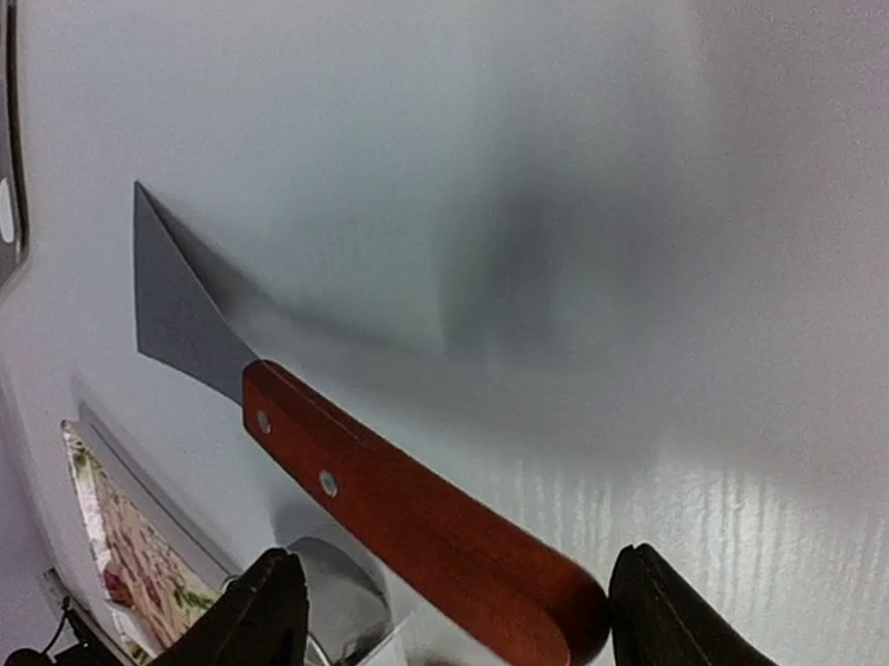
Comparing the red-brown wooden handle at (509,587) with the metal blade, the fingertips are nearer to the red-brown wooden handle.
